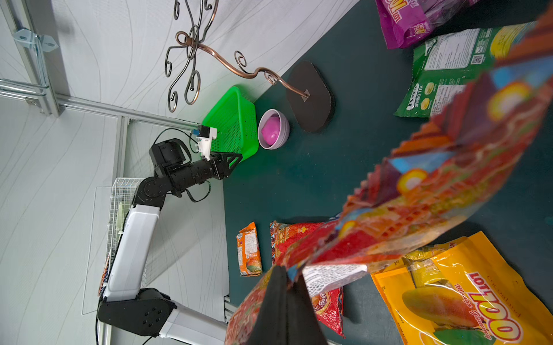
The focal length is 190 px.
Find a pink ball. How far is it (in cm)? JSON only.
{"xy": [271, 128], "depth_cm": 58.1}
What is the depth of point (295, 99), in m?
0.587
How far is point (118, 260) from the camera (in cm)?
39.8
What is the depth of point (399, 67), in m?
0.393
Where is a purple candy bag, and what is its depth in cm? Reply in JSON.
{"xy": [409, 18], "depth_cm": 33.0}
